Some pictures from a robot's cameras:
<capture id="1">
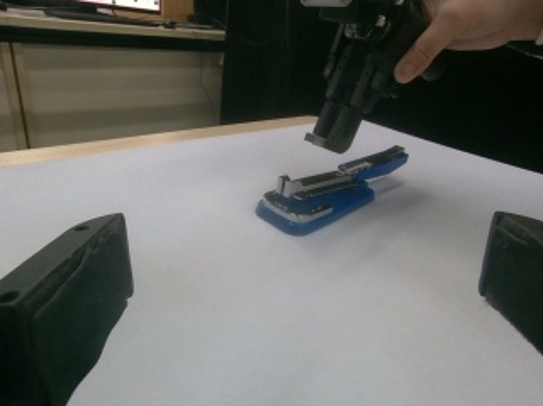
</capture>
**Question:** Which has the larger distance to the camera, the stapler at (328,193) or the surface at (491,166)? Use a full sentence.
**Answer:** Comparing the surface at (491,166) and the stapler at (328,193), the more distant object is the surface at (491,166).

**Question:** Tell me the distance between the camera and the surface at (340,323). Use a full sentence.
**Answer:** The surface at (340,323) lies at roughly 22.7 cm from the camera.

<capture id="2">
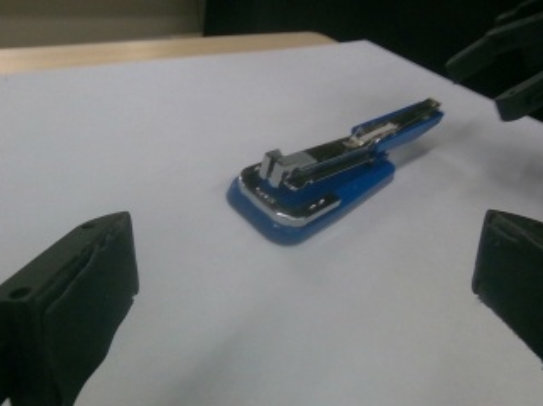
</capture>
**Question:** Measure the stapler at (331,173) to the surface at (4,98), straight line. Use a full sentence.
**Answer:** The stapler at (331,173) and the surface at (4,98) are 22.8 cm apart.

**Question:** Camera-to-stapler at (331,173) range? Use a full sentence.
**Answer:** The image puts the stapler at (331,173) at a depth of 23.3 cm.

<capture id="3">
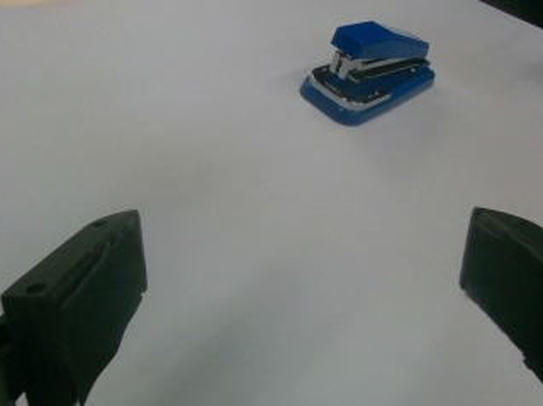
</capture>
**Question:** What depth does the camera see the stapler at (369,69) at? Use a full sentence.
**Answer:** Seen from the camera, the stapler at (369,69) lies at a depth of 27.8 cm.

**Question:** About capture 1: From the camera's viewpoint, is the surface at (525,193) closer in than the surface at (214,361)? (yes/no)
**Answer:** No

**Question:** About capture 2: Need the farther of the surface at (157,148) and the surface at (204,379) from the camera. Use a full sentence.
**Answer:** Measured from the camera, the farther of the surface at (157,148) and the surface at (204,379) is the surface at (157,148).

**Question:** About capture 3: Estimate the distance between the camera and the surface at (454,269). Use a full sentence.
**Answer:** The range from the camera to the surface at (454,269) is 20.1 cm.

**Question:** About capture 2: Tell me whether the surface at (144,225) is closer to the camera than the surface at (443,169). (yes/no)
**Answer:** Yes

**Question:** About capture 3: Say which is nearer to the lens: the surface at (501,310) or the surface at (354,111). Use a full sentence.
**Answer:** In the comparison between the surface at (501,310) and the surface at (354,111), the closer to the camera is the surface at (501,310).

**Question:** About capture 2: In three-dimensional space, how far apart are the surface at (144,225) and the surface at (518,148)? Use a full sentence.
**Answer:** The actual distance between the surface at (144,225) and the surface at (518,148) is close to 40.2 cm.

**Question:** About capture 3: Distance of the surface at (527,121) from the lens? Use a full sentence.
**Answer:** Seen from the camera, the surface at (527,121) lies at a depth of 33.1 cm.

